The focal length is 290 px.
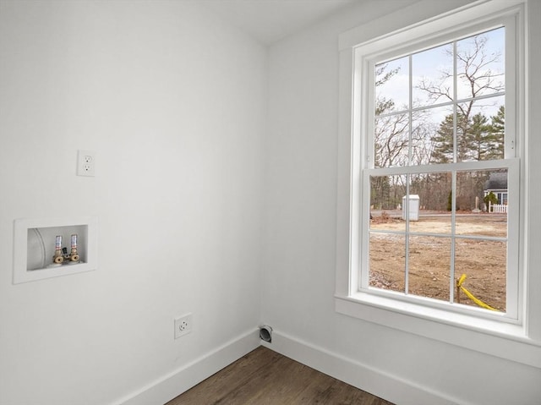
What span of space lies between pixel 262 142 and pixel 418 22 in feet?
4.11

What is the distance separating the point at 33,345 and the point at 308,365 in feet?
5.24

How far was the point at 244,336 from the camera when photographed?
219 cm

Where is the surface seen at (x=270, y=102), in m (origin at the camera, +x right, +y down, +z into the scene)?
(0.00, -0.80, 2.35)

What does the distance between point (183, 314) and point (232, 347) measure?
0.53 meters

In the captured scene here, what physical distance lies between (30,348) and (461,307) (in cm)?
208

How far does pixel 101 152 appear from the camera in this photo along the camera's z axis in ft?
4.65

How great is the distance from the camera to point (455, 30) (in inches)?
64.5

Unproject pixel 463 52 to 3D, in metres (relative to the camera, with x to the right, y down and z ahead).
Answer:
(1.09, -0.84, 1.64)

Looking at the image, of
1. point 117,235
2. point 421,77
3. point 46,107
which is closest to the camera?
point 46,107

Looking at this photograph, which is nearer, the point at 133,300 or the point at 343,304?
the point at 133,300

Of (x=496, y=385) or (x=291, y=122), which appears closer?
(x=496, y=385)

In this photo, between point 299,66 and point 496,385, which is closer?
point 496,385

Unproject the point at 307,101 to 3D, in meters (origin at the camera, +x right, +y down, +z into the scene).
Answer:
(0.27, -0.73, 2.10)

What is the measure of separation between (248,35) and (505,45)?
1607mm

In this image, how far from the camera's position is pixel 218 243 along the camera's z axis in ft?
6.59

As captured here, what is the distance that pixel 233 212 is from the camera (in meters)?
2.11

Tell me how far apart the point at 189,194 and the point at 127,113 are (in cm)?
57

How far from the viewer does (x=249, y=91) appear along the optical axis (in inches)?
87.3

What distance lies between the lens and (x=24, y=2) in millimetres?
1184

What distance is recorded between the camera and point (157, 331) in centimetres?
166

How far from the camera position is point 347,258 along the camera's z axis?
189 centimetres

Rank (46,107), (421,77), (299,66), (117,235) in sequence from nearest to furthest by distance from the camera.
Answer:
(46,107) < (117,235) < (421,77) < (299,66)
